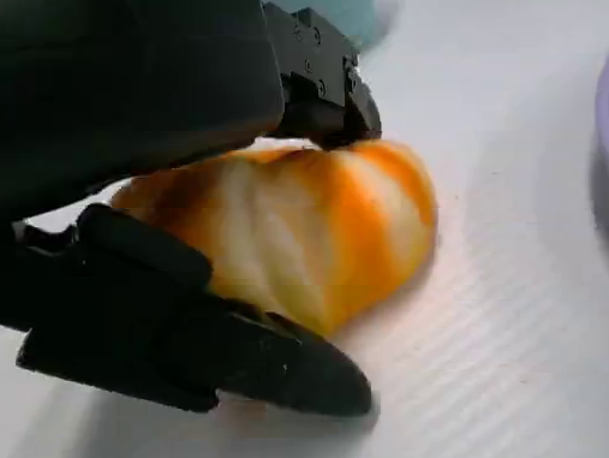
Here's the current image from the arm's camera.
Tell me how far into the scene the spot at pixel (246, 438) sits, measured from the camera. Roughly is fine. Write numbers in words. one hundred thirty-five millimetres
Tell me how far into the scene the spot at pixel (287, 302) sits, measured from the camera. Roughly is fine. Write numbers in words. one hundred twenty-nine millimetres
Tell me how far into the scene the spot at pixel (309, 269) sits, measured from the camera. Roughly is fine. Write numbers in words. one hundred thirty-one millimetres
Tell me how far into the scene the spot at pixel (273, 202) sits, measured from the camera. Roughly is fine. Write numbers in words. one hundred thirty-two millimetres
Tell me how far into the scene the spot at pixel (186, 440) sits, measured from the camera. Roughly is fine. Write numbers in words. one hundred forty-one millimetres
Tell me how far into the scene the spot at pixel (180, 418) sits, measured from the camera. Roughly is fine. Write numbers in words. one hundred forty-eight millimetres
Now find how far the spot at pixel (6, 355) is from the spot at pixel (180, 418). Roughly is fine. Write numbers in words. one hundred nine millimetres
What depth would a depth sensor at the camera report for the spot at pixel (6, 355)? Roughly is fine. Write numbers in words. two hundred four millimetres
